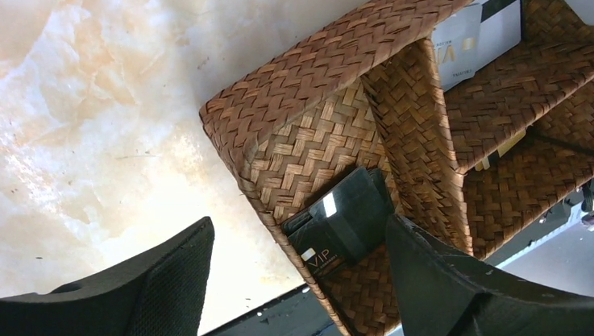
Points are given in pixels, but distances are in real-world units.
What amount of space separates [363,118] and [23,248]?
0.763 feet

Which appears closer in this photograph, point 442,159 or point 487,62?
point 442,159

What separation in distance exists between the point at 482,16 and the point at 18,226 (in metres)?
0.338

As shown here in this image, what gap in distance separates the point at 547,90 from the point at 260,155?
0.650ft

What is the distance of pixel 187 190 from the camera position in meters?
0.228

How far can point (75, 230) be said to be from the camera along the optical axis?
0.210 meters

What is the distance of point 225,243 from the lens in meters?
0.257

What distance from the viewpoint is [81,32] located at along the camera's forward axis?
0.570 feet

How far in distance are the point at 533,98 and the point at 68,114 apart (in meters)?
0.285

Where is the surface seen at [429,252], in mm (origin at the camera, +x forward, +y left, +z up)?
(101, -39, -25)

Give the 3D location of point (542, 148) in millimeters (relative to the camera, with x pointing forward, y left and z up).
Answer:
(315, -226, 18)

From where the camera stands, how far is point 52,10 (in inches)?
6.54

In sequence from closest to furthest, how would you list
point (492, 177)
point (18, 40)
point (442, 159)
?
point (18, 40), point (442, 159), point (492, 177)

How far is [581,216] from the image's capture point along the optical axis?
0.455 metres

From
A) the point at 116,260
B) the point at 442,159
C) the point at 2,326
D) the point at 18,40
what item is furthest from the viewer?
the point at 116,260

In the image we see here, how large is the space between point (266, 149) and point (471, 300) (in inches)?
7.04

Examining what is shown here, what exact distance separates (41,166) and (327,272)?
21.8 cm

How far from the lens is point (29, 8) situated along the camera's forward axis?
16.3 cm

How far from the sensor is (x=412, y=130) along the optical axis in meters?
0.220

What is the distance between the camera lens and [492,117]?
0.767 ft

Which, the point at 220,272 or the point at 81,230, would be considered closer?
the point at 81,230

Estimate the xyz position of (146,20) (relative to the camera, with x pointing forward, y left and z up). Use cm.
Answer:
(18.3, 7.8, 7.6)
